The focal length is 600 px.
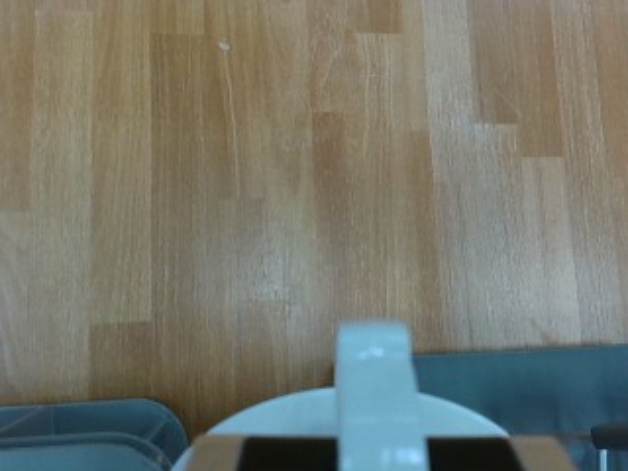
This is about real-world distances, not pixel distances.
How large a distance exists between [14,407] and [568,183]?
11.89 inches

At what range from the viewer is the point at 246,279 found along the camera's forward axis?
29.7 cm

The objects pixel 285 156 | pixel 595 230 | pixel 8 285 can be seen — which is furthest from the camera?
pixel 595 230

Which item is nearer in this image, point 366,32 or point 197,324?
point 197,324

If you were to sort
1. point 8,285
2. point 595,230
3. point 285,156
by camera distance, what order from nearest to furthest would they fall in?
point 8,285 < point 285,156 < point 595,230

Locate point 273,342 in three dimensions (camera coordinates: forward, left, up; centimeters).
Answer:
(29.5, 2.5, -5.3)

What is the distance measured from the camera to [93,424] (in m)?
0.26

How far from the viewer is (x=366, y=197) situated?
31.7 cm

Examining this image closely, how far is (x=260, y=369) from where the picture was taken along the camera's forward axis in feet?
0.96

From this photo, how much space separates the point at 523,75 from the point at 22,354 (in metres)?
0.30

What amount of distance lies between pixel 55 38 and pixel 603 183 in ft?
1.00

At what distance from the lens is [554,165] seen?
343 millimetres

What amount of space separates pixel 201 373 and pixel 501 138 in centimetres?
20.5

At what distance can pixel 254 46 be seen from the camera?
1.039 feet

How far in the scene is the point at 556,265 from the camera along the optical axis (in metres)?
0.33

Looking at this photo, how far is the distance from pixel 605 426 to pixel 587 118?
0.653 feet

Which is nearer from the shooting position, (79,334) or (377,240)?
(79,334)

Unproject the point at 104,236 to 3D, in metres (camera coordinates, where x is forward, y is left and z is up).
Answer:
(0.287, 0.104, -0.001)

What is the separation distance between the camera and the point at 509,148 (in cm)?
33.8

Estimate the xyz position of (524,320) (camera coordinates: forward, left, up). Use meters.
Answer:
(0.325, -0.108, -0.047)

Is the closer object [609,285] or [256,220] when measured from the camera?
[256,220]

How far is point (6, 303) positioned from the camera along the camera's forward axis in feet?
0.90

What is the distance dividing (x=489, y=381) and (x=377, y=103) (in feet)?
0.51
